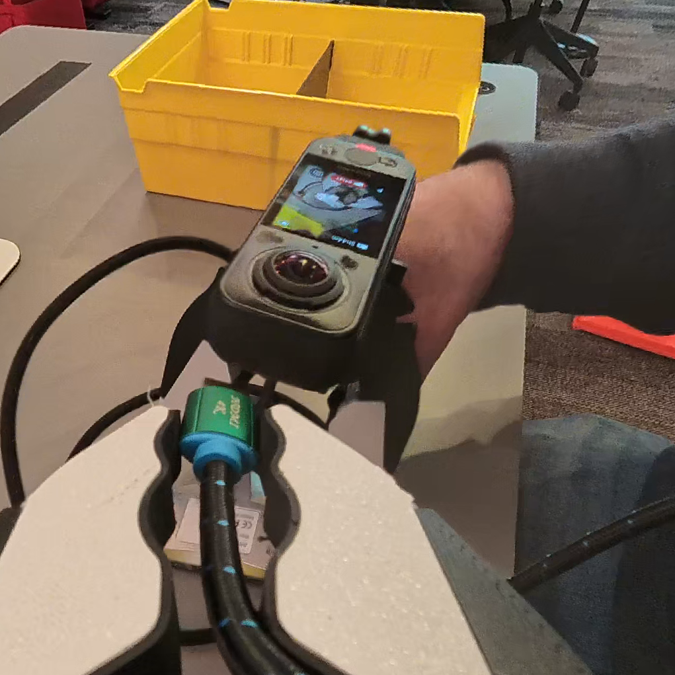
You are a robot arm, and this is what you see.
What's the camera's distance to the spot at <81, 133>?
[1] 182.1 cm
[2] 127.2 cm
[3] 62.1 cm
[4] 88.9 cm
[3] 62.1 cm
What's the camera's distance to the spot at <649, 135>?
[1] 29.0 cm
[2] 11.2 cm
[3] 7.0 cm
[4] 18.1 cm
[1] 29.0 cm
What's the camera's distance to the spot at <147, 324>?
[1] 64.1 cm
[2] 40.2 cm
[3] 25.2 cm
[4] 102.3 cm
[2] 40.2 cm
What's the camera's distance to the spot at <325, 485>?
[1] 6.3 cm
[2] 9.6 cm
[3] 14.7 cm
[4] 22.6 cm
[2] 9.6 cm
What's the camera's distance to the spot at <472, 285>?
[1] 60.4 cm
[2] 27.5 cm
[2] 27.5 cm
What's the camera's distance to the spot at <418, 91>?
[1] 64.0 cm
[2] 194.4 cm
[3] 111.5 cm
[1] 64.0 cm
